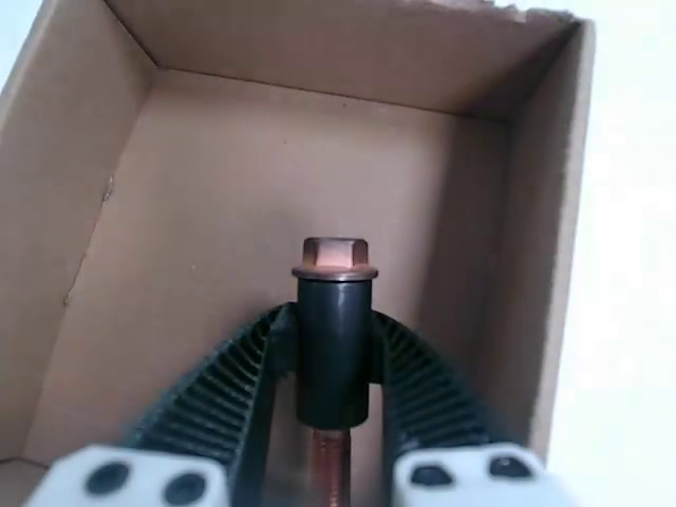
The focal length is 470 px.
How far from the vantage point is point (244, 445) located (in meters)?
0.09

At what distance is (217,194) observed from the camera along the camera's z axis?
6.76 inches

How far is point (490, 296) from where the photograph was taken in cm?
14.8

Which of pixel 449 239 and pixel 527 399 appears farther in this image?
pixel 449 239

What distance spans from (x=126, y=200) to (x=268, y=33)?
7.8 centimetres

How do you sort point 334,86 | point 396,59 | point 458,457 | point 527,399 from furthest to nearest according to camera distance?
1. point 334,86
2. point 396,59
3. point 527,399
4. point 458,457

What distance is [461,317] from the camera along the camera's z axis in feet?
0.50

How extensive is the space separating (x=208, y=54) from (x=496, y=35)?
9.9cm

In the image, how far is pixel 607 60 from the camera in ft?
0.57

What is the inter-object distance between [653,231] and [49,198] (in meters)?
0.20

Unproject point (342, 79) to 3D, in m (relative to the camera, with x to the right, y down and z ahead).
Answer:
(-0.002, -0.061, 0.166)

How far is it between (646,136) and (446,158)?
0.07 meters

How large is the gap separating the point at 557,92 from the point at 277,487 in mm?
138

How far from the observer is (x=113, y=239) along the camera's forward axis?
171 mm

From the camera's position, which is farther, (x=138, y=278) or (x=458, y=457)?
(x=138, y=278)

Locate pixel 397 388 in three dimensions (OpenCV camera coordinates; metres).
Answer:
(0.010, 0.028, 0.100)

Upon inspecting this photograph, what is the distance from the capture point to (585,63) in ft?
0.39

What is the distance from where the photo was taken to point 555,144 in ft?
0.39

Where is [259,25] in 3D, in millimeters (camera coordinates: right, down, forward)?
(-28, -71, 150)

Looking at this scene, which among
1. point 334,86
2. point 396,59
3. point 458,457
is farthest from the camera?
point 334,86

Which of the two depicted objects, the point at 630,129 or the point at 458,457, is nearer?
the point at 458,457

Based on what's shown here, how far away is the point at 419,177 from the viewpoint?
166 mm
